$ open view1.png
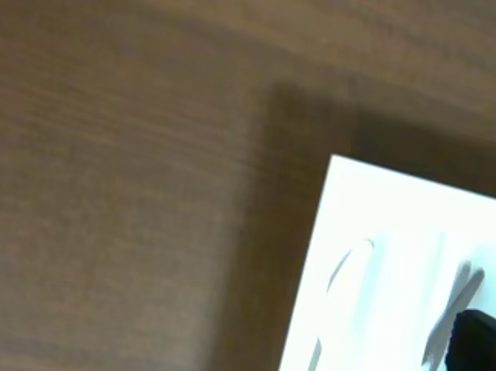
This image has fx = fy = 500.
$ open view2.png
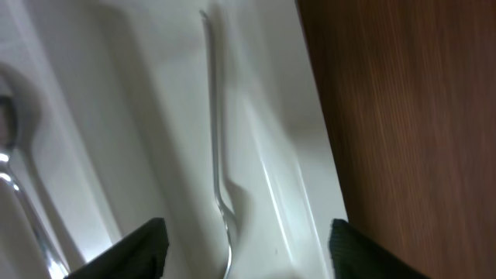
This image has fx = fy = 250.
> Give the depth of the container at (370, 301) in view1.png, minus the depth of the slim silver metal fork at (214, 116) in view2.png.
19.3 cm
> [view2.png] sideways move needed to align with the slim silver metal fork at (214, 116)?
2.1 cm left
